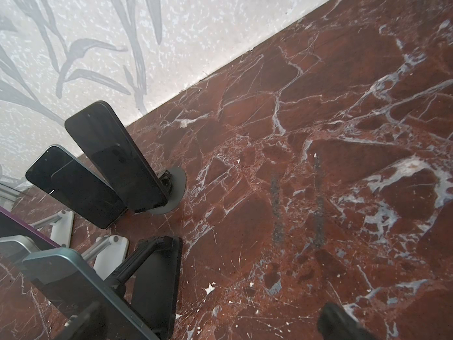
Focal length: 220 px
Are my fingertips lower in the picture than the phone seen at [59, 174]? Yes
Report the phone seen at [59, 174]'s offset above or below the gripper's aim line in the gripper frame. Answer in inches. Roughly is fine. Down: 2 inches
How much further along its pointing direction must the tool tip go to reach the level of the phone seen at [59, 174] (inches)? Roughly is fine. 10 inches
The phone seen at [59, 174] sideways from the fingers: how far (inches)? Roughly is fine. Left: 9 inches
